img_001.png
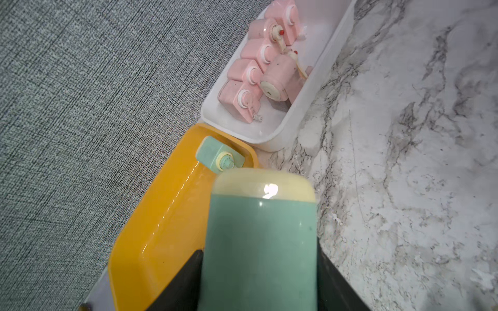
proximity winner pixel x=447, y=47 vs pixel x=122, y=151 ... pixel x=447, y=47
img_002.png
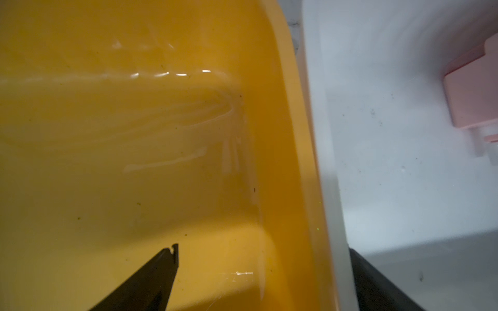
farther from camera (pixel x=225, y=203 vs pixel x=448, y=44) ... pixel x=448, y=44
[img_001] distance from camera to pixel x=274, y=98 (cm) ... 33.0
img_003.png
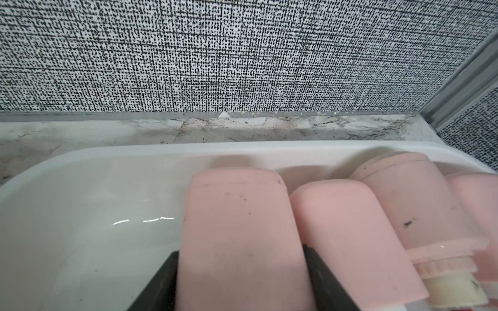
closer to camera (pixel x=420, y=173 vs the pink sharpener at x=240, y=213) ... pink sharpener at x=240, y=213
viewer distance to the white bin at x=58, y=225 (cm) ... 12.3
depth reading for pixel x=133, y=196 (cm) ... 14.6
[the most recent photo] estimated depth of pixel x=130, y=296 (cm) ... 14.1
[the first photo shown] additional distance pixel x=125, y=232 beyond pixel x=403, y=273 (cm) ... 19.9
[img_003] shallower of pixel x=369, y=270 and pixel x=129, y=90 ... pixel x=369, y=270
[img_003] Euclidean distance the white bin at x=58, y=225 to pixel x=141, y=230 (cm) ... 5.6
